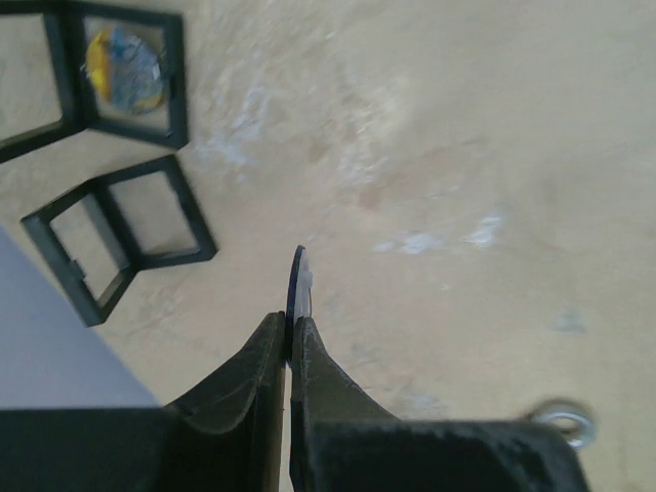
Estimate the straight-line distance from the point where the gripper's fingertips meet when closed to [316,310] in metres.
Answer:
0.142

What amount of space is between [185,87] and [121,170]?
7.1 centimetres

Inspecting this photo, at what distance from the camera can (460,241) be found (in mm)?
236

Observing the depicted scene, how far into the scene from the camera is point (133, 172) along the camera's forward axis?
0.874 feet

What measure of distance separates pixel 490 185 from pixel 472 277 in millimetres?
54

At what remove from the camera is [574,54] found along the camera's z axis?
0.182 m

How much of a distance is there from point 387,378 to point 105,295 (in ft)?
0.625

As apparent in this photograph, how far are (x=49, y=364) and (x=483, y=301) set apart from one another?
1.134 feet

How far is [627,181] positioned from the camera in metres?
0.199

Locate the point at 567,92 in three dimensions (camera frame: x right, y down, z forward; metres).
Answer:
(0.101, -0.065, 0.189)

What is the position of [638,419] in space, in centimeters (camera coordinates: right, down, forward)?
(17.9, 10.0, 25.8)

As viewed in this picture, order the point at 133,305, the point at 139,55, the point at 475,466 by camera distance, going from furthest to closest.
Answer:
1. the point at 133,305
2. the point at 139,55
3. the point at 475,466

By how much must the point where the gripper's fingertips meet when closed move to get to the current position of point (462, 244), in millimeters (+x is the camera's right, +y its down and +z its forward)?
(83, -26, 89)

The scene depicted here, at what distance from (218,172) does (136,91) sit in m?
0.061

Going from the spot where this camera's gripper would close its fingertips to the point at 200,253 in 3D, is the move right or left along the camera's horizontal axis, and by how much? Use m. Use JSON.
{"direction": "left", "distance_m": 0.070}

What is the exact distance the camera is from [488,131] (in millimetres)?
205

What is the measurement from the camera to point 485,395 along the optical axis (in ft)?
0.926

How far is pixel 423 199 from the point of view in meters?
0.230

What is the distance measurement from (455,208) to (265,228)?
0.111 m

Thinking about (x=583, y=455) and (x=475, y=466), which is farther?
(x=583, y=455)

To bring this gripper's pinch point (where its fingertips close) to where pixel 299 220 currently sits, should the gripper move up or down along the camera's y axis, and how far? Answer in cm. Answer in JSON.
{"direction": "up", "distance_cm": 4.0}

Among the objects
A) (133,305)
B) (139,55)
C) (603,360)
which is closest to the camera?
(139,55)

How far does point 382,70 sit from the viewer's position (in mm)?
205

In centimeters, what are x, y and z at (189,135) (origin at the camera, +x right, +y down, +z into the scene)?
(-8.0, -6.3, 25.2)

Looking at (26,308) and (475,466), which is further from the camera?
(26,308)

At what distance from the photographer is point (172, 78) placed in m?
0.229

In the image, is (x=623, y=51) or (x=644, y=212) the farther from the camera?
(x=644, y=212)
